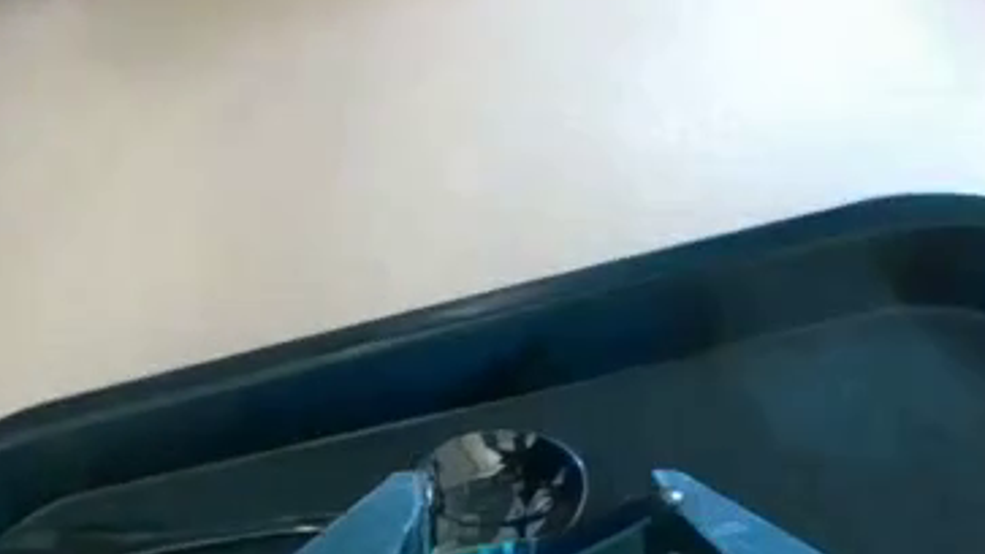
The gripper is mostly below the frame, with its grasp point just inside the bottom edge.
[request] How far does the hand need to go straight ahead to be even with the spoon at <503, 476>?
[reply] 12.0 centimeters
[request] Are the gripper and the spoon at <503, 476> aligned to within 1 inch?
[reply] no
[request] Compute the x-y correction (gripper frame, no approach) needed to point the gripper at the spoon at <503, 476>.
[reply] 0.2 centimeters left, 5.6 centimeters down
